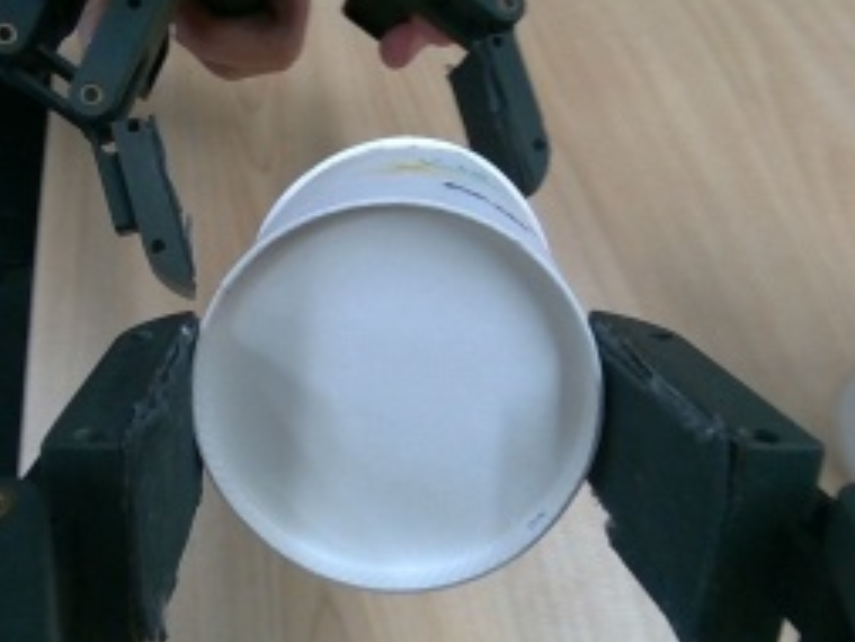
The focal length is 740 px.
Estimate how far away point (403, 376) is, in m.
0.088
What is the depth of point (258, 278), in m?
0.087
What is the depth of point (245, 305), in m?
0.088
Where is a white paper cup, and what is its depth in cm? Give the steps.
Location: (400, 366)
Endpoints: (207, 463), (569, 288)
Size in pixels = sqrt((569 - 207)^2 + (463 - 288)^2) = 402 px
Actual size ≈ 4.9 cm
Distance = focal length * actual size / size in pixels = 740 * 4.9 / 402 = 9.0 cm
